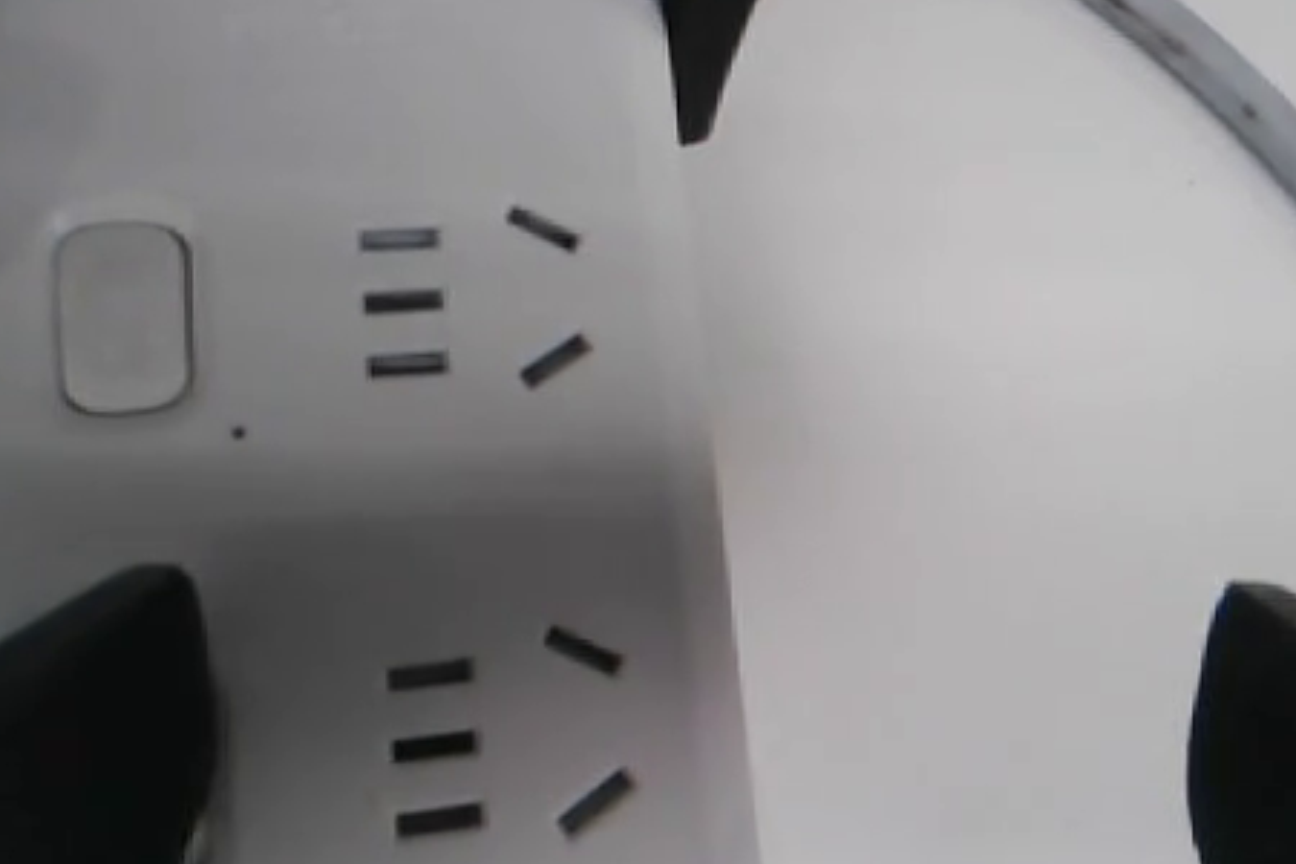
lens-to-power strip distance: 124 millimetres.
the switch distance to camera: 120 millimetres.
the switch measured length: 16 millimetres.
